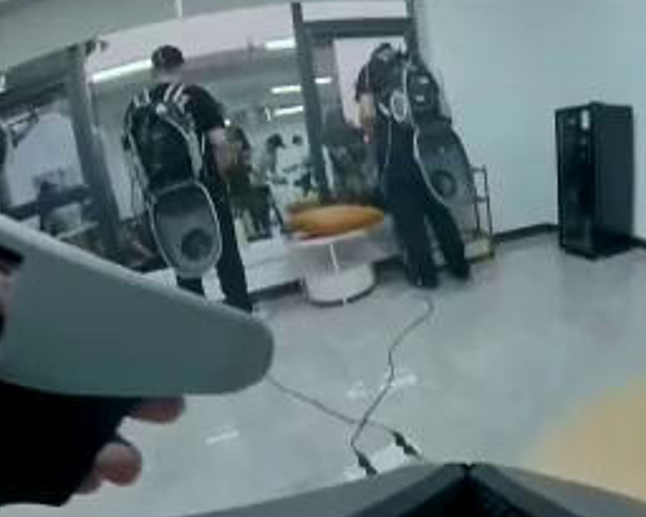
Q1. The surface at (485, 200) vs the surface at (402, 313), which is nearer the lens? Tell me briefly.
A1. The surface at (402, 313), it seems.

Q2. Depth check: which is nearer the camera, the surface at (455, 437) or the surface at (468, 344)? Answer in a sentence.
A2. That's the surface at (455, 437).

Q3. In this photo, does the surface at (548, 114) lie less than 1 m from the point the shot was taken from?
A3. No.

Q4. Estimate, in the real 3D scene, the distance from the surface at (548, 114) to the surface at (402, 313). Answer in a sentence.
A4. They're about 2.18 m apart.

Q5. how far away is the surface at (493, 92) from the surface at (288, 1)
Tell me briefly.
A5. Close to 1.70 m.

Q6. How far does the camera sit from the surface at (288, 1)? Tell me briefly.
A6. Somewhere near 2.70 m.

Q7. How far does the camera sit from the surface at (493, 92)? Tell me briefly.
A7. Estimated at 2.67 m.

